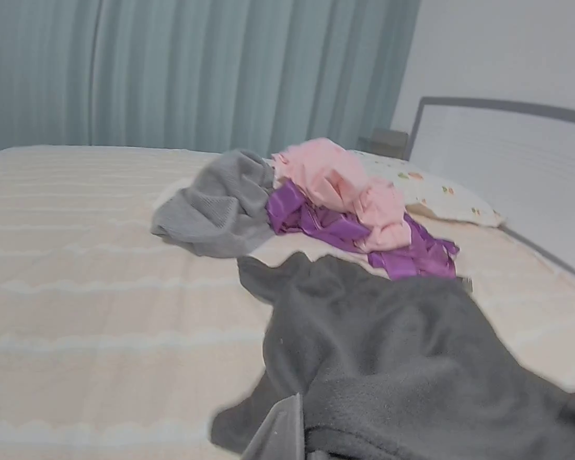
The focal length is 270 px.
[request] Is the gap between the camera and the spot at (351, 77) smaller than 2 m? Reply YES or NO.
[reply] YES
[request] At what distance from the camera does the spot at (252, 19) appear, in m? Leave out the unit.
[reply] 1.2
[request] Less than 0.1 m from the camera: is that where the spot at (149, 390) is? Reply YES or NO.
[reply] NO
